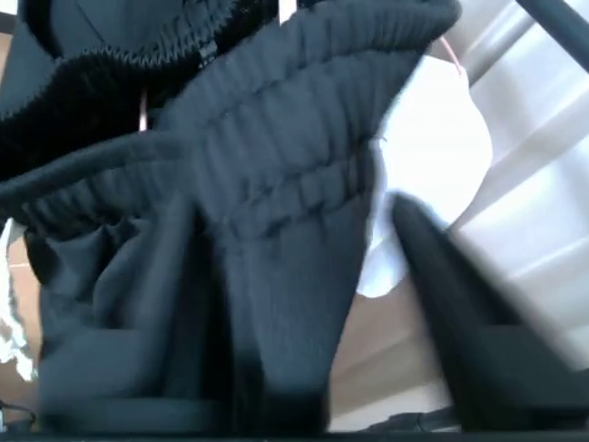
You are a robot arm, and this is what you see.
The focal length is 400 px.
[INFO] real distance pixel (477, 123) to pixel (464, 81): 7.1 cm
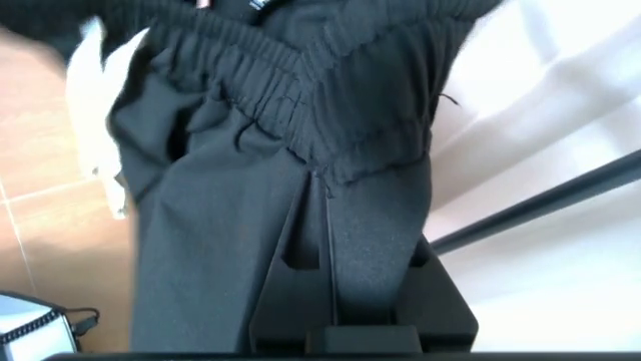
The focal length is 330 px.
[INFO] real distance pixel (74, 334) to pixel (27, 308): 11.1 cm
